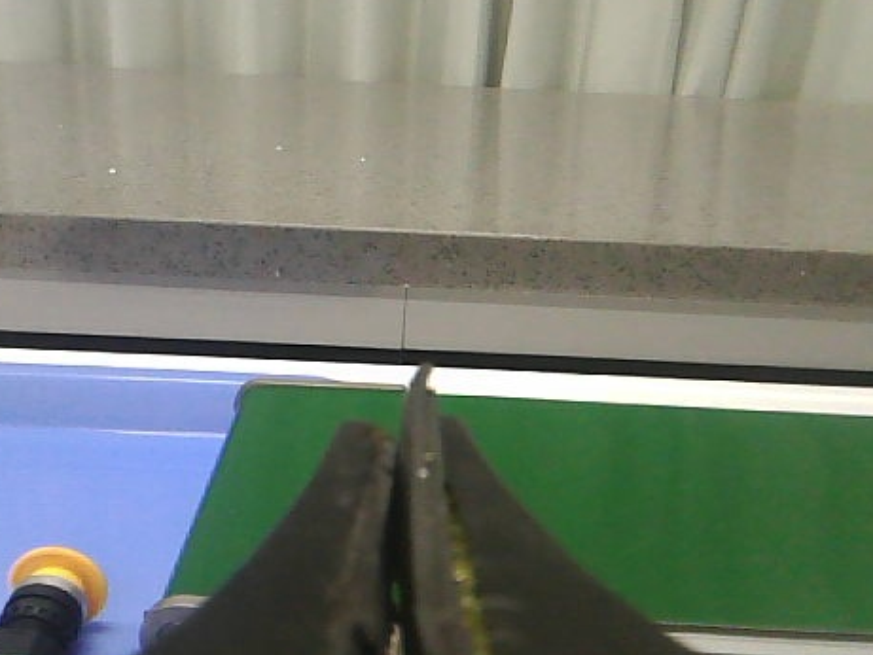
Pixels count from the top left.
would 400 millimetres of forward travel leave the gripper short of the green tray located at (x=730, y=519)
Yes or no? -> no
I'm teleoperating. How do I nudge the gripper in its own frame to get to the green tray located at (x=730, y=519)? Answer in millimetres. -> right by 130, down by 142, forward by 202
